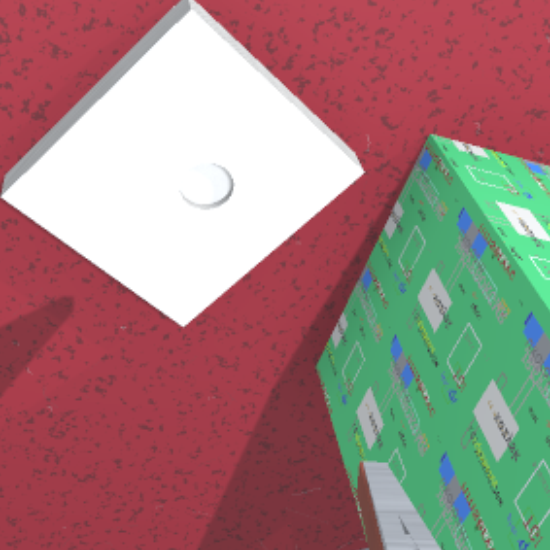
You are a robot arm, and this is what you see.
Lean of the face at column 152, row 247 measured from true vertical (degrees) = 90
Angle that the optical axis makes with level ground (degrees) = 53
